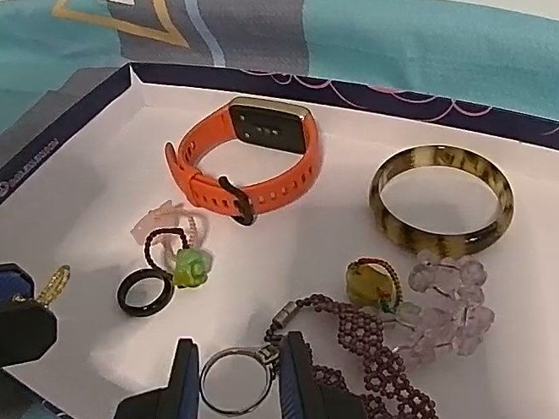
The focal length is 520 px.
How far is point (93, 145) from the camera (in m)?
0.285
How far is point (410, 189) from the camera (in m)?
0.218
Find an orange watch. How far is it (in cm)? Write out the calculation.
Location: (285, 127)
Opposite edges: (184, 197), (314, 120)
Span in pixels = √((314 - 184)² + (197 - 120)²) = 151 px
Actual span ≈ 6.8 cm
Depth = focal length × actual span / span in pixels = 520 × 6.8 / 151 = 23.4 cm
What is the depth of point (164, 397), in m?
0.097
